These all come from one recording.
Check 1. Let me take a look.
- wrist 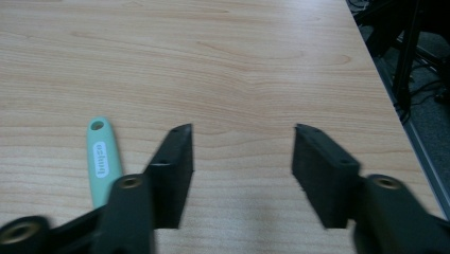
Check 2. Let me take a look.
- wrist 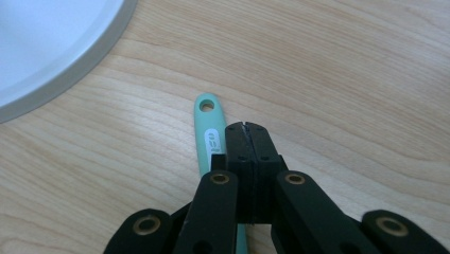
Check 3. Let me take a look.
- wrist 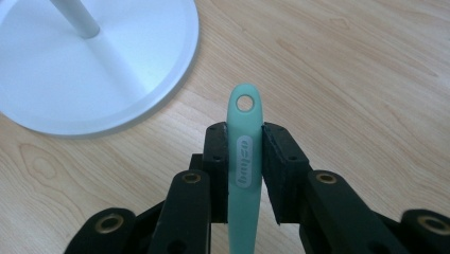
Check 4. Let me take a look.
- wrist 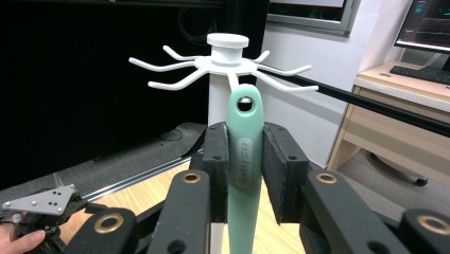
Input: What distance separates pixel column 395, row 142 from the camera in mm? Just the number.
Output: 1239
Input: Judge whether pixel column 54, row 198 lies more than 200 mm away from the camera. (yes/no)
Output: Yes.
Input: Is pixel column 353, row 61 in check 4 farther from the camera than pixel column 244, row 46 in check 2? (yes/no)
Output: Yes.
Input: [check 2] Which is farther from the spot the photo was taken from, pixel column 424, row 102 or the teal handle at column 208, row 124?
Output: pixel column 424, row 102
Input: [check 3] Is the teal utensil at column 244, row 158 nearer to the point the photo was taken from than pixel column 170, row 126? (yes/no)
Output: Yes.
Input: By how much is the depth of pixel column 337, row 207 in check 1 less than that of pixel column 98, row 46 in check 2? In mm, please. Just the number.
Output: 68
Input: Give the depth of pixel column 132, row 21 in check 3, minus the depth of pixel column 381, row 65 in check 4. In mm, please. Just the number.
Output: -1202
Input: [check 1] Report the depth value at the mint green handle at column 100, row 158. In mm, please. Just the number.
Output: 134
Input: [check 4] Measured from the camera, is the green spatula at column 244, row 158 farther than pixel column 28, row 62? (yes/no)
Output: No.
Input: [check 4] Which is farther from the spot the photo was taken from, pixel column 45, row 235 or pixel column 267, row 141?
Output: pixel column 45, row 235
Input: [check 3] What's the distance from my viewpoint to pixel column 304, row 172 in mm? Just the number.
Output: 74
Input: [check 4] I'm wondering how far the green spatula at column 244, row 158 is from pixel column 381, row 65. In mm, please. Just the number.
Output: 1682
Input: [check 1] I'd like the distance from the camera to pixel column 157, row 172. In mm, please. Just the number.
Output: 69
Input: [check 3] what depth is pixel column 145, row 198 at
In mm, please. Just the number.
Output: 185
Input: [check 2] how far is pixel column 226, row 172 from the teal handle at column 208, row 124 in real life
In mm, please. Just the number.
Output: 31
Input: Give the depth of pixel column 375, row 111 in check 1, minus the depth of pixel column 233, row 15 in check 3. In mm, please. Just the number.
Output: -65
